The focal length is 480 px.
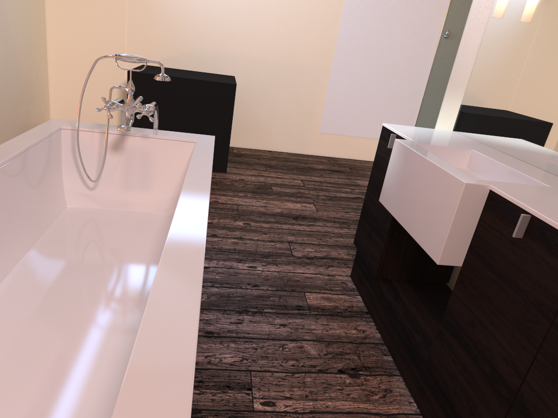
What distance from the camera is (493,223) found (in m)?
1.35

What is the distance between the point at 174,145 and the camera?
7.71 feet

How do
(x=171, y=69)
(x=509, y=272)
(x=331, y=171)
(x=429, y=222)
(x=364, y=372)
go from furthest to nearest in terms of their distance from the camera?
(x=331, y=171) → (x=171, y=69) → (x=364, y=372) → (x=429, y=222) → (x=509, y=272)

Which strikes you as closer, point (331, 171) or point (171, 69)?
point (171, 69)

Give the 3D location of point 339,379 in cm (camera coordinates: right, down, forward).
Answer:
(23, 58, 185)

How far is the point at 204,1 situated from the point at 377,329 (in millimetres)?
3883

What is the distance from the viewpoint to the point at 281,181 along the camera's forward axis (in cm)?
428

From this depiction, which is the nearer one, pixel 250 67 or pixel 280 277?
pixel 280 277

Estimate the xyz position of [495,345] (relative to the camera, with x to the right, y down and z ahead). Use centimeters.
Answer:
(58, 32, 129)

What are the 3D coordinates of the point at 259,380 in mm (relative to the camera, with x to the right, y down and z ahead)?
(-72, 564, 1786)

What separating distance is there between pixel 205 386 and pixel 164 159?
1.14m

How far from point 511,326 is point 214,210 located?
2.41m

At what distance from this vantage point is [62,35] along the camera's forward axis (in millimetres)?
4715

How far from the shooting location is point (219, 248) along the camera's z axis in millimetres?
2793

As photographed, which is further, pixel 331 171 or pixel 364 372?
pixel 331 171

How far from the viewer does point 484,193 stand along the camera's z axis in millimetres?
1388

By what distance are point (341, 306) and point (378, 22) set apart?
369 centimetres

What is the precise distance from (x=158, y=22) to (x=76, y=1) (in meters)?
0.78

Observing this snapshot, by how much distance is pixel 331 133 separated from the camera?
17.7 feet

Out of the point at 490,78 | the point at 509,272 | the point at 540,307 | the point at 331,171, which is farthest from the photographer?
the point at 331,171

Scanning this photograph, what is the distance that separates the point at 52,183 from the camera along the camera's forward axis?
85.3 inches

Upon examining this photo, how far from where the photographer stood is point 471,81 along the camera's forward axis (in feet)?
7.44

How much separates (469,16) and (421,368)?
1.73 meters
